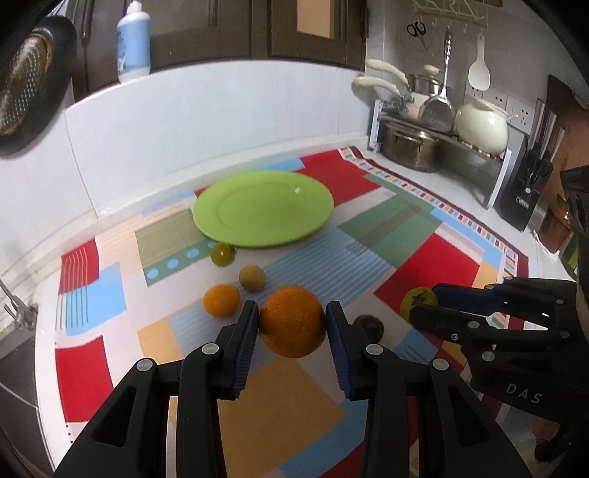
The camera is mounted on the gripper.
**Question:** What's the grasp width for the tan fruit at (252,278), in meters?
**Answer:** roughly 0.028 m

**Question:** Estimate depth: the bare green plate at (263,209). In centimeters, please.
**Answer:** roughly 35.1 cm

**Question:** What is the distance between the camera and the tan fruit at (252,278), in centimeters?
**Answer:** roughly 22.8 cm

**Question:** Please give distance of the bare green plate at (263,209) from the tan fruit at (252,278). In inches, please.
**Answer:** roughly 6.1 in

